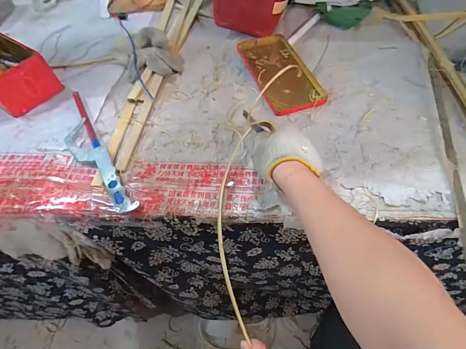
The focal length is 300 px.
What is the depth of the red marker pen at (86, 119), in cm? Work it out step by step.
Edge pixels: (73, 91), (97, 147)
True size parallel to the image plane ≈ 11.2 cm
Size in the image = √((97 − 73)² + (147 − 91)²) = 61 px
Distance from the camera = focal length × true size ÷ size in the image = 300 × 11.2 ÷ 61 = 55.1 cm
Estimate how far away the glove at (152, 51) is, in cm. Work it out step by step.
Edge pixels: (117, 62), (170, 44)
True size parallel to the image plane ≈ 12.3 cm
Size in the image = √((170 − 117)² + (62 − 44)²) = 56 px
Distance from the camera = focal length × true size ÷ size in the image = 300 × 12.3 ÷ 56 = 65.9 cm
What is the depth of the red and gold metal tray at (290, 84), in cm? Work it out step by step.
Edge pixels: (259, 37), (303, 110)
True size parallel to the image plane ≈ 17.7 cm
Size in the image = √((303 − 259)² + (110 − 37)²) = 85 px
Distance from the camera = focal length × true size ÷ size in the image = 300 × 17.7 ÷ 85 = 62.5 cm
